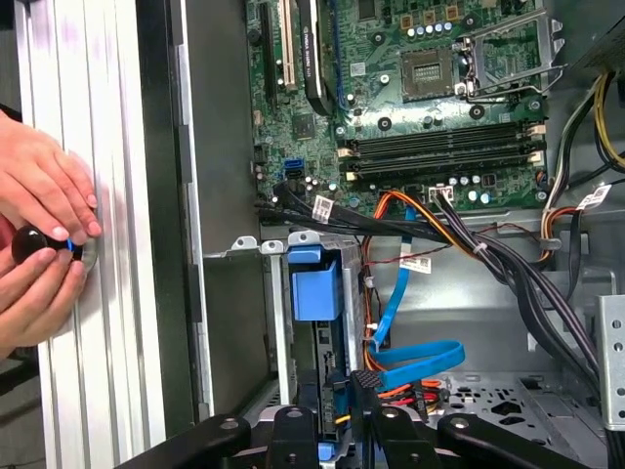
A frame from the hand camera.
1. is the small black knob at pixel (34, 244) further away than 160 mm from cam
Yes
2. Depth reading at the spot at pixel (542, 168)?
309 mm or so.
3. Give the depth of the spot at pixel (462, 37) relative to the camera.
I'd say 319 mm.
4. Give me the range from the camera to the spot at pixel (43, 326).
Around 396 mm.
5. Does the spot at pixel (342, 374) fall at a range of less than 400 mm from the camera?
Yes
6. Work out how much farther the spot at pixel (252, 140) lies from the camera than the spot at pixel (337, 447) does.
Approximately 151 mm.
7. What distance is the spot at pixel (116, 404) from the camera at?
Its depth is about 425 mm.
